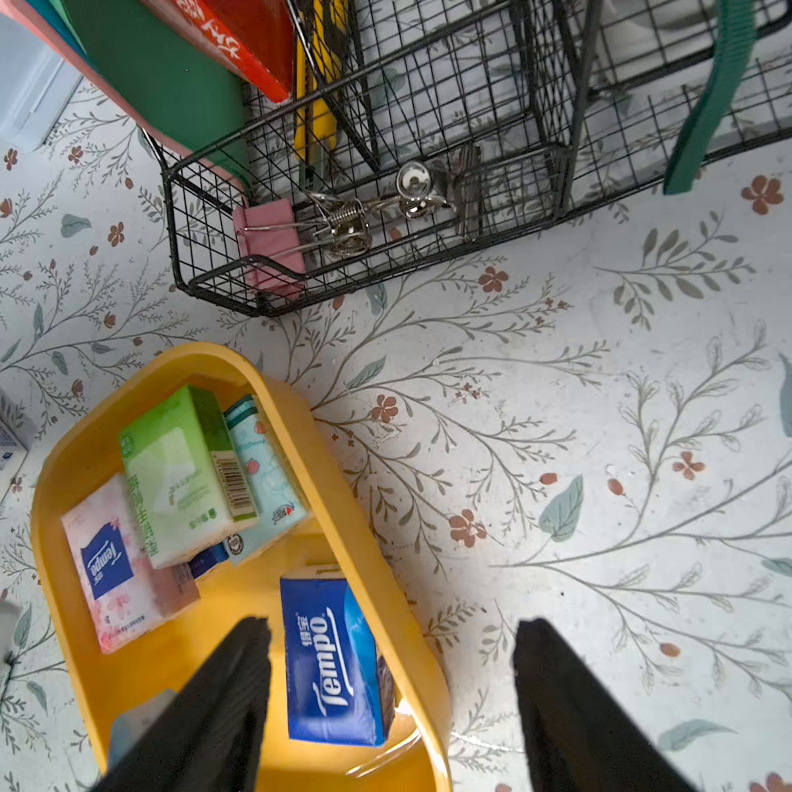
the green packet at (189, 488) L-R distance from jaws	10.6 centimeters to the left
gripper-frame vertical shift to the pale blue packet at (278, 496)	7.2 centimeters down
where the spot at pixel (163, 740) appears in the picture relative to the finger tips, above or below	below
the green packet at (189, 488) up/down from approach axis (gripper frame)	5.5 centimeters down
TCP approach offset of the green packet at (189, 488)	11.7 centimeters
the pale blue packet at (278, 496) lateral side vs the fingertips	left
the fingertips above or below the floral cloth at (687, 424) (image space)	below
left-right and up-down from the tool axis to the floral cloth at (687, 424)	14.1 centimeters to the right / 2.4 centimeters down
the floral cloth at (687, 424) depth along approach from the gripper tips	12.6 centimeters
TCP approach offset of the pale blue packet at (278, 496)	13.2 centimeters
